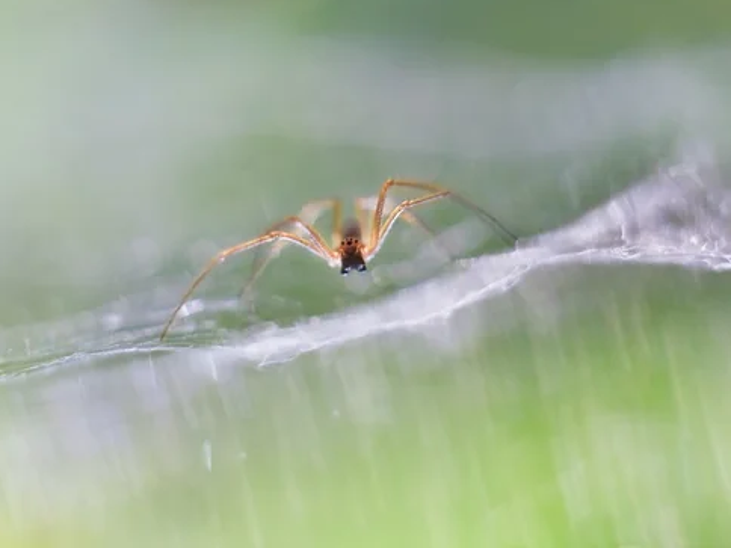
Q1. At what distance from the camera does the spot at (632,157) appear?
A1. 5.3 centimetres.

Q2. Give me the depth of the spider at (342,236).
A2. 5.9 centimetres.

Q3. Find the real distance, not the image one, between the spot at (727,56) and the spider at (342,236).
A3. 2.0 centimetres.

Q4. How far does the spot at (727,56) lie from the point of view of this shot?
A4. 5.6 centimetres.

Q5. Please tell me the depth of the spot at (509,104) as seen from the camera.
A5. 6.0 centimetres.

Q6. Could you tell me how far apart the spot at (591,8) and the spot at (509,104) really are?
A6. 0.6 centimetres.

